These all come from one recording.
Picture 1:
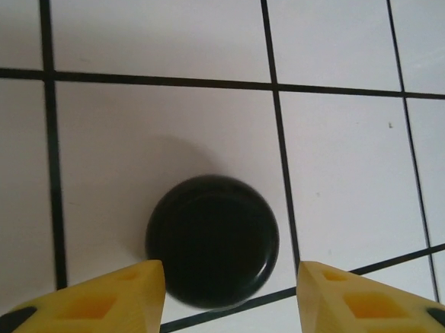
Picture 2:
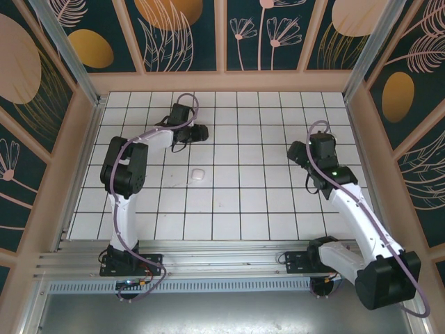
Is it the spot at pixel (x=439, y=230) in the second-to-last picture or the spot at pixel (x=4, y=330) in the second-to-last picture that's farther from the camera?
spot at pixel (x=439, y=230) in the second-to-last picture
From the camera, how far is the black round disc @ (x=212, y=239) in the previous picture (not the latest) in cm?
10.2
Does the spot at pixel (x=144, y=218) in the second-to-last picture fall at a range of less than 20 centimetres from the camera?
Yes
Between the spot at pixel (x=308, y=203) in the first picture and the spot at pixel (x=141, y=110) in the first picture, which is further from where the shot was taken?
spot at pixel (x=308, y=203) in the first picture
